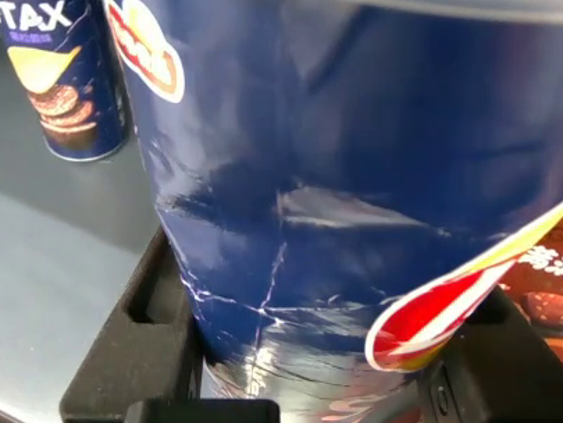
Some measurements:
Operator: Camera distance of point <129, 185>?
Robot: roughly 13.8 in
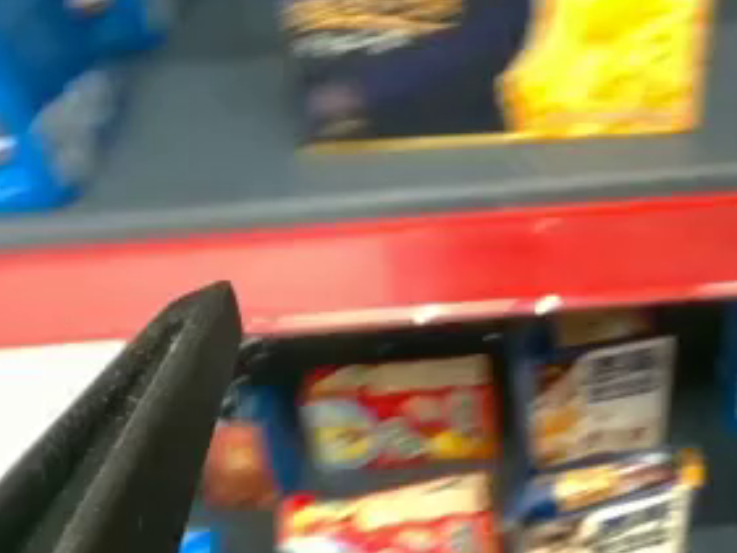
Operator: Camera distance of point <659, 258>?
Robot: roughly 12.5 in
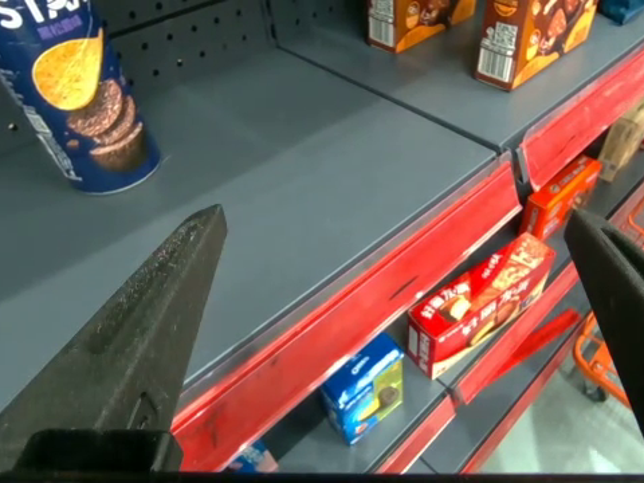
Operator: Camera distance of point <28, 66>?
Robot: roughly 10.1 in
